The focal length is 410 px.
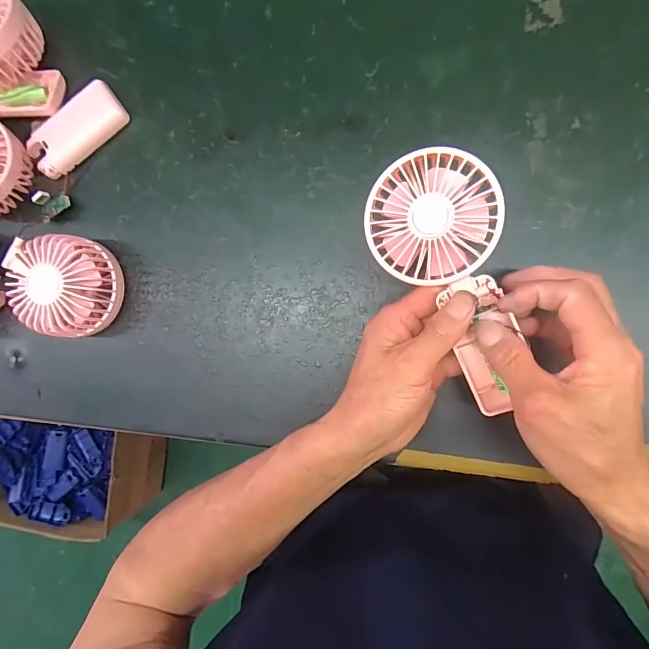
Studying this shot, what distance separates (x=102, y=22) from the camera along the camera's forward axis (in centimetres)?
37.4

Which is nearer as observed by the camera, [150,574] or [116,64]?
[150,574]

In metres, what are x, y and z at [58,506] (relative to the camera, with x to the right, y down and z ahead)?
(-0.610, 0.419, 0.930)

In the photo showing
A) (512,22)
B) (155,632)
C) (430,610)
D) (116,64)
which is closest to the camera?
(430,610)

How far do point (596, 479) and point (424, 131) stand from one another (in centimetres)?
27.3

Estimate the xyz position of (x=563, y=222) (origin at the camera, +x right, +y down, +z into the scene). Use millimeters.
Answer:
(186, -80, 316)

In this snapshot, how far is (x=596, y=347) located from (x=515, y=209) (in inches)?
5.61

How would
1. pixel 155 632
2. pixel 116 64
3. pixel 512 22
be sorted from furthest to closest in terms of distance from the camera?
pixel 116 64 > pixel 512 22 > pixel 155 632

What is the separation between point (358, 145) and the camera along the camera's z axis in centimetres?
33.7

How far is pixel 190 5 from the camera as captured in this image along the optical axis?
0.357 m

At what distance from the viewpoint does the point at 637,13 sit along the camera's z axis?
30.0 centimetres

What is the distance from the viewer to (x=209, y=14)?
355 mm

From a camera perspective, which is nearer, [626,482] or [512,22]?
[626,482]

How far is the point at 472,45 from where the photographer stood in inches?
12.76

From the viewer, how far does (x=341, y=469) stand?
290 mm

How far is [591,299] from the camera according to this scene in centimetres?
23.2

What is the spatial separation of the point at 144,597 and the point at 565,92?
19.33 inches

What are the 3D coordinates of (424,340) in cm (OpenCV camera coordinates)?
(6.4, 1.0, 26.2)

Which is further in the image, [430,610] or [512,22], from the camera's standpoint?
[512,22]

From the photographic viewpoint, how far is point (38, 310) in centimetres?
33.3

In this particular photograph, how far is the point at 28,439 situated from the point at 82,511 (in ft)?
0.697

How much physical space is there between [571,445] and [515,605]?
0.114 m

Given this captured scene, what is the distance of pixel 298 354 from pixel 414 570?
0.598 ft
